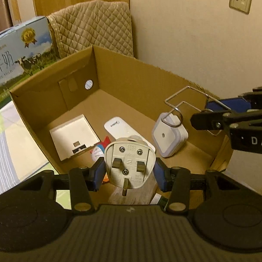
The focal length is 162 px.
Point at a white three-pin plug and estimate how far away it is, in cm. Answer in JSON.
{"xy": [128, 159], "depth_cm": 14.4}
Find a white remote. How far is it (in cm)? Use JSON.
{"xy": [121, 126], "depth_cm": 32.4}
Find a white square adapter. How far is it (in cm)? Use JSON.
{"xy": [168, 135], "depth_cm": 27.0}
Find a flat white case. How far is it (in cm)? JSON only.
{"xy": [73, 133], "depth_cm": 32.5}
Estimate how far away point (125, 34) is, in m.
0.727
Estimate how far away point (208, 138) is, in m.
0.267
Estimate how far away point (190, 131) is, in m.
0.289
